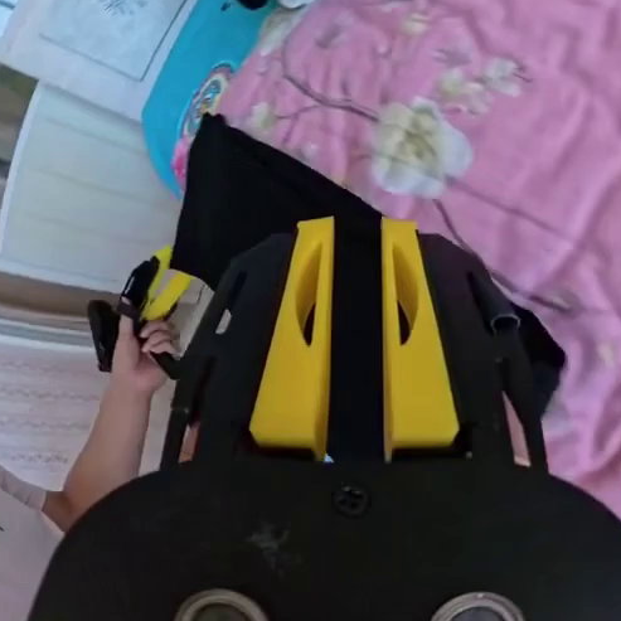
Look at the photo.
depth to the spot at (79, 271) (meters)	1.13
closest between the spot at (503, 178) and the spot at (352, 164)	spot at (503, 178)
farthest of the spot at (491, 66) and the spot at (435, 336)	spot at (491, 66)
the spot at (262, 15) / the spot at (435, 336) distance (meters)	0.61
